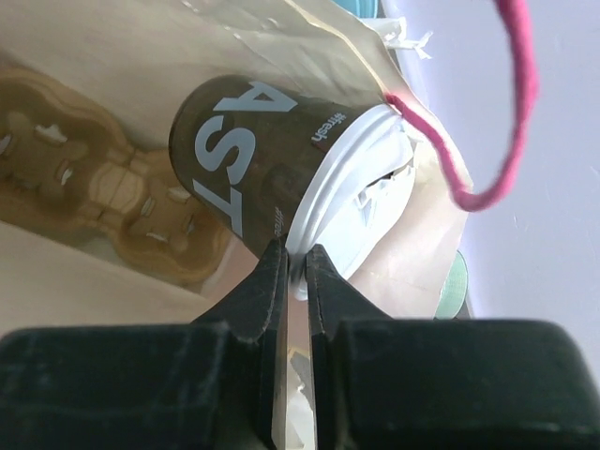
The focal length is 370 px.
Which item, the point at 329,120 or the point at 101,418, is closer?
the point at 101,418

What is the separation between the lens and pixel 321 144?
14.1cm

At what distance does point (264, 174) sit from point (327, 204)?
0.033 metres

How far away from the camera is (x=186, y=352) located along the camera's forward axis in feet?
0.115

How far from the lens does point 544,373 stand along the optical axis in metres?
0.032

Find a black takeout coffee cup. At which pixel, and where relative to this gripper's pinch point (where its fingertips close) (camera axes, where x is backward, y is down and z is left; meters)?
[235, 169], offset (-0.018, -0.043, 0.027)

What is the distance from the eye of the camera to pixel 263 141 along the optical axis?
0.159m

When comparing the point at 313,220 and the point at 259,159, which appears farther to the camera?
the point at 259,159

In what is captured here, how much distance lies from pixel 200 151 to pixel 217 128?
1.5 centimetres

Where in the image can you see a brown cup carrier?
[122, 198]

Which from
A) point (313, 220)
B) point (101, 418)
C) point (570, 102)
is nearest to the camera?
point (101, 418)

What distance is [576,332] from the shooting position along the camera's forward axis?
578 millimetres

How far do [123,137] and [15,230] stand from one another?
0.115 m

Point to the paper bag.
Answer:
(95, 37)

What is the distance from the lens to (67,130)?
31.1 cm

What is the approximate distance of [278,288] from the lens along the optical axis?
0.108m

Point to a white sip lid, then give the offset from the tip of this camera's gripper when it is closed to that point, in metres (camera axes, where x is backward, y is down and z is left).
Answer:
[360,187], offset (0.005, -0.033, -0.026)

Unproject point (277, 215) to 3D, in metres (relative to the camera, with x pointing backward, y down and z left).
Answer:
(-0.146, -0.004, 0.009)

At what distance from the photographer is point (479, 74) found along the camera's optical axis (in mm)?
514

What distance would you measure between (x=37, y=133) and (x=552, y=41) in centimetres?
56.0

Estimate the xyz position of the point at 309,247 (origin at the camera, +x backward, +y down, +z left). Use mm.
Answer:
(-137, 8, -3)
